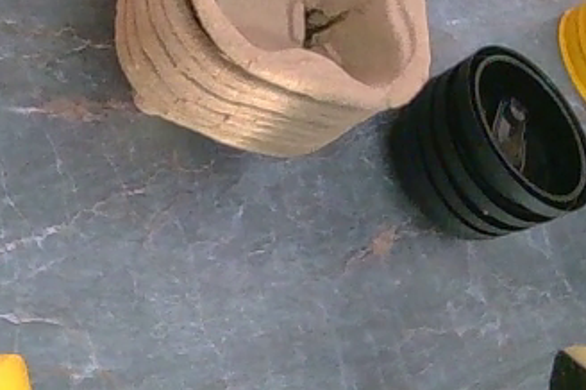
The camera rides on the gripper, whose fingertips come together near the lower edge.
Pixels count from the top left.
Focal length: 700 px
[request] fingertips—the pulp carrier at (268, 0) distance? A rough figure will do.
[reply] 21 centimeters
